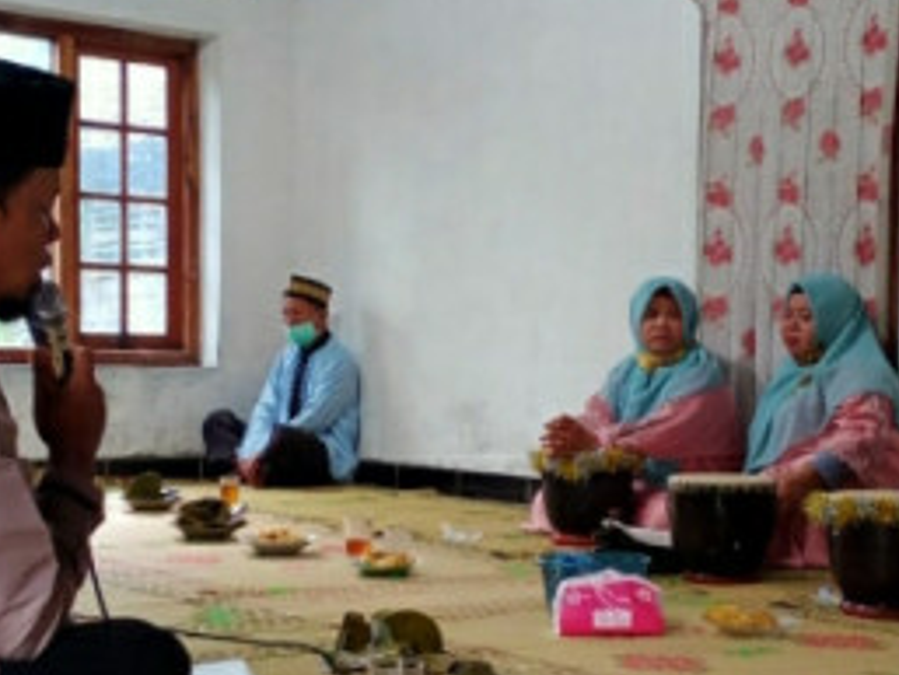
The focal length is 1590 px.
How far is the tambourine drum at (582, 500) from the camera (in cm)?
539.1
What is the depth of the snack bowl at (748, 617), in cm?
372.1
